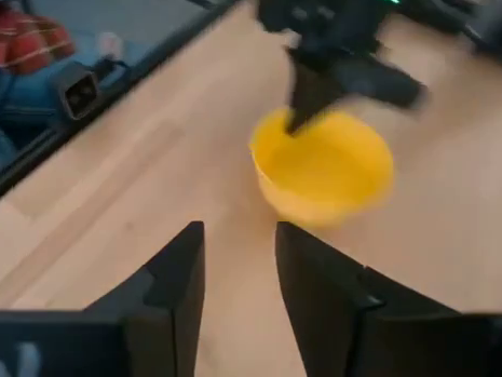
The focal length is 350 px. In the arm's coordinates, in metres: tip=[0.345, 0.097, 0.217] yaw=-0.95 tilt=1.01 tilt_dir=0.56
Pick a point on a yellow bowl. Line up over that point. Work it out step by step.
Yellow bowl: at (324, 167)
Where the gripper would land: (189, 369)
Offset right in the picture ≈ 0.137 m
Offset up in the picture ≈ 0.190 m
Picture right, in the arm's axes = (cos(yaw), sin(yaw)) = (cos(-0.95), sin(-0.95)) = (0.582, -0.813)
Picture up, in the arm's axes = (-sin(yaw), cos(yaw)) = (0.813, 0.582)
Move = offset right × picture right + offset up × picture up = 0.137 × (0.582, -0.813) + 0.190 × (0.813, 0.582) = (0.234, -0.001) m
Goal = tip + move = (0.345, 0.097) + (0.234, -0.001) = (0.579, 0.096) m
Distance to move = √(0.234² + (-0.001)²) = 0.234 m
Lined up before moving (within 0.02 m)? 0.234 ≥ 0.02, so no
